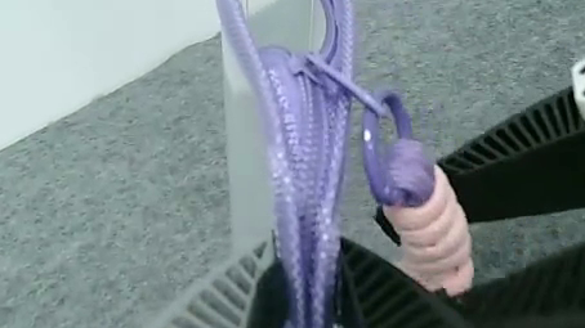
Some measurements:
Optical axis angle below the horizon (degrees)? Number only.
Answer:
39
